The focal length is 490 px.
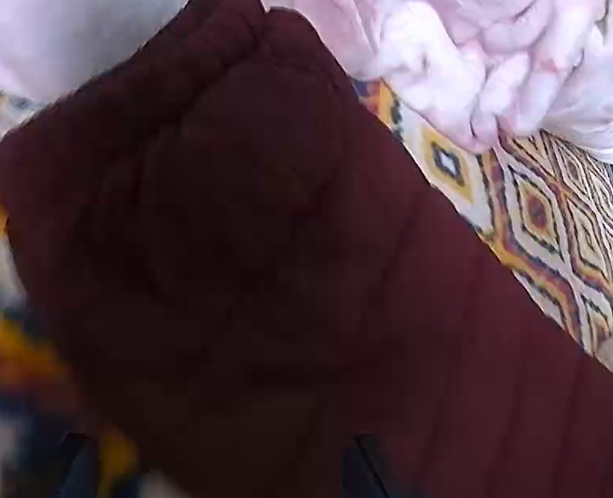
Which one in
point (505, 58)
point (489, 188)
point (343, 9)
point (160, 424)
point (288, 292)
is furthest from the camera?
point (489, 188)

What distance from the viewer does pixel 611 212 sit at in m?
0.657

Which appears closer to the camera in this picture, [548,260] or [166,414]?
[166,414]

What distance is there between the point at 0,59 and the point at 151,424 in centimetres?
11.6

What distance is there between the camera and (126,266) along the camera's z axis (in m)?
0.119

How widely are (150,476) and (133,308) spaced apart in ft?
0.141

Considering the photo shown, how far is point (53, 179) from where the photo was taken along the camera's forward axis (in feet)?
0.375

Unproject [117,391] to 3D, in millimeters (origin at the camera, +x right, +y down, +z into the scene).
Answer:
(-46, 35, 111)

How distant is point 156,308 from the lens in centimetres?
12.1

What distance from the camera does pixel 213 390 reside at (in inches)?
4.80

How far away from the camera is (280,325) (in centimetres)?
13.5

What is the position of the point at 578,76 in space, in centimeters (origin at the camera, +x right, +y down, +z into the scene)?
(22.0, -14.2, 33.4)

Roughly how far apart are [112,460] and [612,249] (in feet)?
2.069

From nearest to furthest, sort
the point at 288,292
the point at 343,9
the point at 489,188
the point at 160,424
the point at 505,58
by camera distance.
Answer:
the point at 160,424, the point at 288,292, the point at 343,9, the point at 505,58, the point at 489,188

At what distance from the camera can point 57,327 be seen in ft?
0.359

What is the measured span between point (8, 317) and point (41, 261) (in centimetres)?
1.7

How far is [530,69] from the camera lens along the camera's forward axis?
286 mm

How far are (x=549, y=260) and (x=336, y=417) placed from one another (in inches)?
11.18

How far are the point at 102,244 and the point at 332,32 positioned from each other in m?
0.171

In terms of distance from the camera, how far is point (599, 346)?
34.5 cm

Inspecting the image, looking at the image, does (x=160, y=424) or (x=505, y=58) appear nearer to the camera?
(x=160, y=424)

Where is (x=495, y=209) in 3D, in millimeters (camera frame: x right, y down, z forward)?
(129, -30, 317)

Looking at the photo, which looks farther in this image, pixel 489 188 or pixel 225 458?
pixel 489 188
